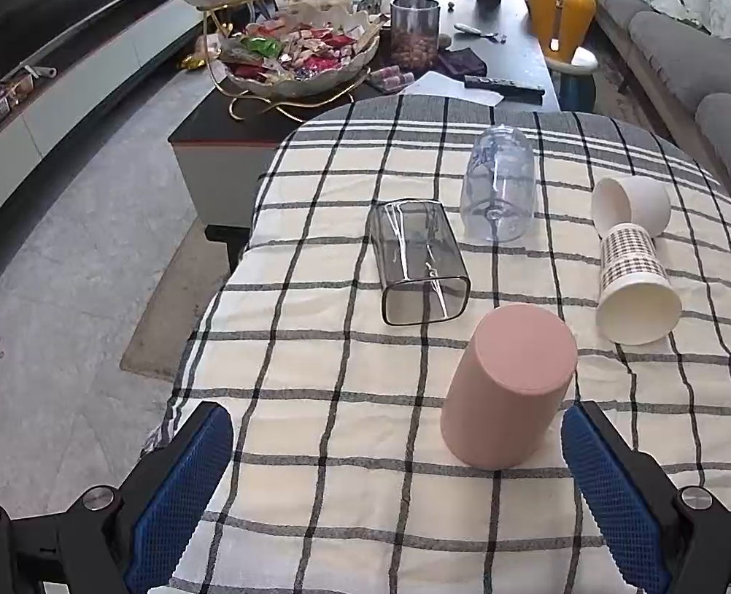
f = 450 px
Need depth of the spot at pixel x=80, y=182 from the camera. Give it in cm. About 138.3cm
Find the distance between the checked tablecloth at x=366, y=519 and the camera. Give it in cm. About 27.2cm
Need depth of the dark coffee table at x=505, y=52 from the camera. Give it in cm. About 90.7cm
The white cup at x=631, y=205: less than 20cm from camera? No
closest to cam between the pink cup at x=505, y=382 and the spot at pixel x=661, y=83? The pink cup at x=505, y=382
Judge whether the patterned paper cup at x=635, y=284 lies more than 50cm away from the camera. No
